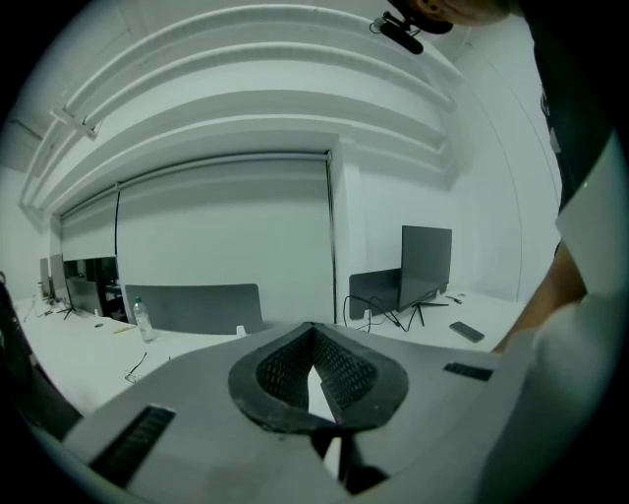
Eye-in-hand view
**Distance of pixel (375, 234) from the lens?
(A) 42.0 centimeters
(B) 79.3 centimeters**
B

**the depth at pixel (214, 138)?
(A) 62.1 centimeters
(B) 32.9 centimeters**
A

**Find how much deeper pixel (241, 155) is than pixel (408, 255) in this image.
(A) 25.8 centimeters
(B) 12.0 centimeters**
A

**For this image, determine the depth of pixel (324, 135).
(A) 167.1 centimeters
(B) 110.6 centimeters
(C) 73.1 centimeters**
C

